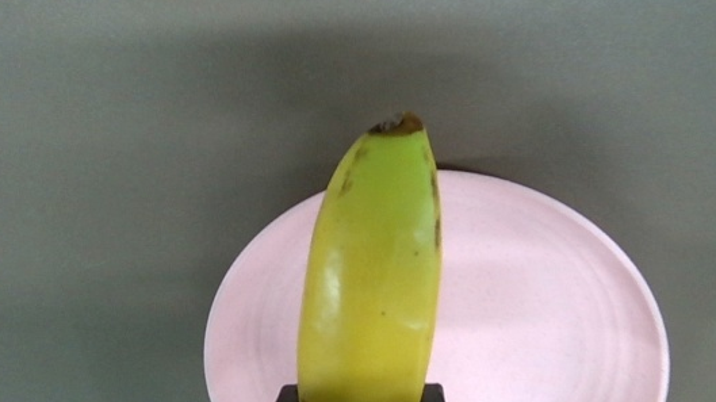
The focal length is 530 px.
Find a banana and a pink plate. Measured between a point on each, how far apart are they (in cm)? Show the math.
Banana: at (372, 279), depth ~ 12.5 cm
Pink plate: at (550, 355), depth ~ 23.9 cm
Difference across the image ~ 9.0 cm
Depth difference = 23.9 - 12.5 = 11.4 cm
Total distance = sqrt(difference across the image**2 + depth difference**2) = sqrt(9.0**2 + 11.4**2) = 14.5 cm
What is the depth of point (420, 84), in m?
0.203
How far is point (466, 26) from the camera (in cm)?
19.4
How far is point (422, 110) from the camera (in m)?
0.207
